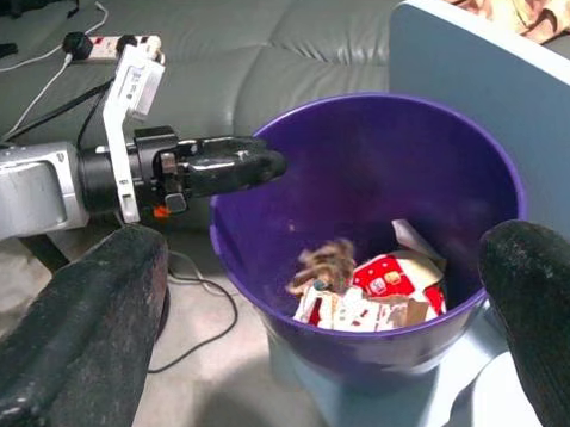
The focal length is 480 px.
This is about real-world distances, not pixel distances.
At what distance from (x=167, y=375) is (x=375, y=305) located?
53.9 cm

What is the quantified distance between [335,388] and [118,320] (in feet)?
1.971

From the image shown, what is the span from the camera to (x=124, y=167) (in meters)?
0.318

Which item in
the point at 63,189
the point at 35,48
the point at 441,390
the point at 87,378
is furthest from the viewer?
the point at 35,48

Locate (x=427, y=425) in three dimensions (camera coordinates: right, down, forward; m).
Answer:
(0.172, 0.256, 0.578)

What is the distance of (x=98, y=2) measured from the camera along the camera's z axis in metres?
1.094

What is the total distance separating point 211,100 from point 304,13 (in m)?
0.285

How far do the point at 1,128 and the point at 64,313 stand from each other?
961 millimetres

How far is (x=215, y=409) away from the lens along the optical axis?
0.894 meters

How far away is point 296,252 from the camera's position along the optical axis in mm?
612

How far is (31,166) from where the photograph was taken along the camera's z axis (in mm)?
301

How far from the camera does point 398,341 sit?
0.357 metres

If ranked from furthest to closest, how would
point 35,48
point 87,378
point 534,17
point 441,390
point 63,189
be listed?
point 35,48 > point 534,17 > point 441,390 > point 63,189 > point 87,378

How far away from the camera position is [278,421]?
865mm

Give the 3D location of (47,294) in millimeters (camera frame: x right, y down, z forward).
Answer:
(-35, 12, 71)

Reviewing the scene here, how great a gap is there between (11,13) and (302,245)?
0.976 meters

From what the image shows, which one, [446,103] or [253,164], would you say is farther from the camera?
[446,103]

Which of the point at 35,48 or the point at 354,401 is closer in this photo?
the point at 354,401

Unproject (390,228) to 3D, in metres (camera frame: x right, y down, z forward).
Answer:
(0.136, 0.019, 0.622)

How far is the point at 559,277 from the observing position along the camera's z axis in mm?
73

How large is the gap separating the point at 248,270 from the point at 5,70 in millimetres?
785

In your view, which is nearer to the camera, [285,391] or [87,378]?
[87,378]

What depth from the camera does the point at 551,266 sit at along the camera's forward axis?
0.249ft
